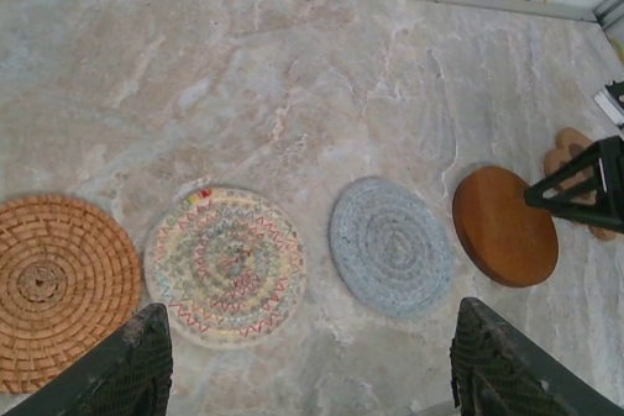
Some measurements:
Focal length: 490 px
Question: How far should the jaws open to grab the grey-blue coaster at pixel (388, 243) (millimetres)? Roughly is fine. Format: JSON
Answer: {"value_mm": 106}

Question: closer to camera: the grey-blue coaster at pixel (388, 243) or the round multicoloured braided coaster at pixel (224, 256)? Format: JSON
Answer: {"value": "round multicoloured braided coaster"}

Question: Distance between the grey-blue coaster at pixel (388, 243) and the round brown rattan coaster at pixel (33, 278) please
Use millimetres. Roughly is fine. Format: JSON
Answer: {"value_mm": 237}

